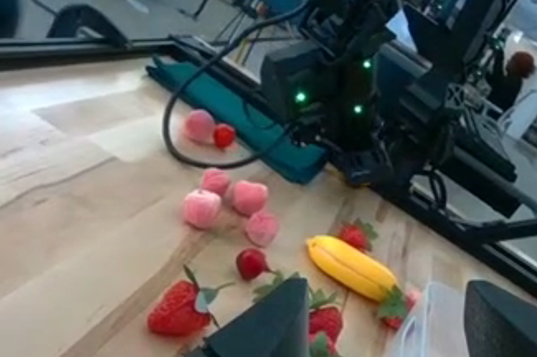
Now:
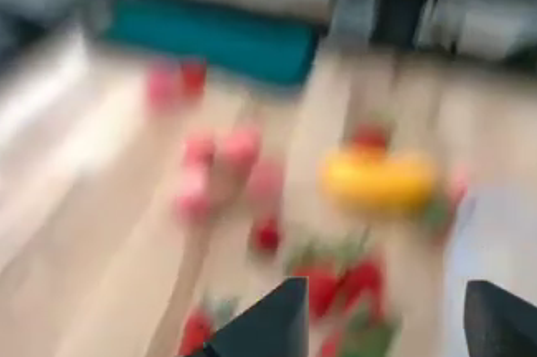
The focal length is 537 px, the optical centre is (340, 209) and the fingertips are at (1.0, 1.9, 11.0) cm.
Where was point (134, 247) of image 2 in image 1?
[142, 222]
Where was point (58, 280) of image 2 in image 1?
[71, 215]
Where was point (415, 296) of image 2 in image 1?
out of view
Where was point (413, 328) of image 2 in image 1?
out of view
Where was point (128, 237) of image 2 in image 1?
[139, 213]
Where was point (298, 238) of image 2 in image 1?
[277, 275]
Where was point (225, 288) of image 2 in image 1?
[207, 281]
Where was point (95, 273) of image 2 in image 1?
[103, 224]
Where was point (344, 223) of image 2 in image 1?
[315, 284]
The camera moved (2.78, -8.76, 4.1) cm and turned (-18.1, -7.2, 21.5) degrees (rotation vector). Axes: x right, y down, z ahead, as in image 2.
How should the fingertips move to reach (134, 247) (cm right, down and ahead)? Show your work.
Same point in image 1: (142, 222)
Lens distortion: small
Corrected for the turn = (142, 222) rotated by (18.1, 7.2, -21.5) degrees = (198, 114)
Parallax in y = 114 − 247 = -133 px
Pixels from centre = 114 − 209 = -95 px
Depth = (focal length × move down − pixels from centre × move ahead) ÷ parallax = (537 × (-8.76) − (-95) × 4.1) ÷ (-133) = (-4704.12 − (-389.5)) ÷ (-133) = -4314.62 ÷ (-133) = 32.4 cm
Right of the camera = (x − centre x) × depth ÷ focal length = (134 − 340) × 32.4 ÷ 537 = -12.4 cm
Down from the camera = (y − centre y) × depth ÷ focal length = (247 − 209) × 32.4 ÷ 537 = 2.3 cm
From the fingertips = (right, down, depth) − fingertips = (-12.4, 2.3, 32.4) − (1.0, 1.9, 11.0) = (-13.4, 0.4, 21.4) cm
Would the fingertips close on that exact spot? no
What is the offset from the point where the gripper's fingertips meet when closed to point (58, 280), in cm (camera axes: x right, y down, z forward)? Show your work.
Same point in image 1: (71, 215)
Lens distortion: small
Corrected for the turn = (71, 215) rotated by (18.1, 7.2, -21.5) degrees = (135, 134)
Parallax in y = 134 − 280 = -146 px
Pixels from centre = 134 − 209 = -75 px
Depth = (focal length × move down − pixels from centre × move ahead) ÷ parallax = (537 × (-8.76) − (-75) × 4.1) ÷ (-146) = (-4704.12 − (-307.5)) ÷ (-146) = -4396.62 ÷ (-146) = 30.1 cm
Right of the camera = (x − centre x) × depth ÷ focal length = (58 − 340) × 30.1 ÷ 537 = -15.8 cm
Down from the camera = (y − centre y) × depth ÷ focal length = (280 − 209) × 30.1 ÷ 537 = 4.0 cm
From the fingertips = (right, down, depth) − fingertips = (-15.8, 4.0, 30.1) − (1.0, 1.9, 11.0) = (-16.8, 2.1, 19.1) cm
Would the fingertips close on that exact spot? no
